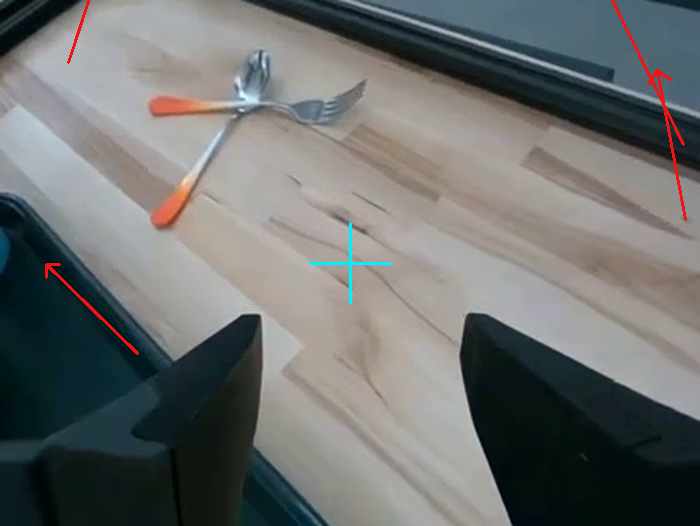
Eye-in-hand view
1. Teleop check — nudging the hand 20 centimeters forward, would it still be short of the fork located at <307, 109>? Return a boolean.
True
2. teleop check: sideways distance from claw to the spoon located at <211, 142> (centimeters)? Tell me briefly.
Close to 9.2 centimeters to the left.
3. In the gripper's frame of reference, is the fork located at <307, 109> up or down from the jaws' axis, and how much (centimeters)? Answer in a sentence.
The fork located at <307, 109> is 0.9 centimeters up.
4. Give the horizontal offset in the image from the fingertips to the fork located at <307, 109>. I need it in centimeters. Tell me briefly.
Approximately 1.6 centimeters to the left.
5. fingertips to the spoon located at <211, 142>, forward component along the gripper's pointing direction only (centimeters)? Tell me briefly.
Approximately 33.7 centimeters.
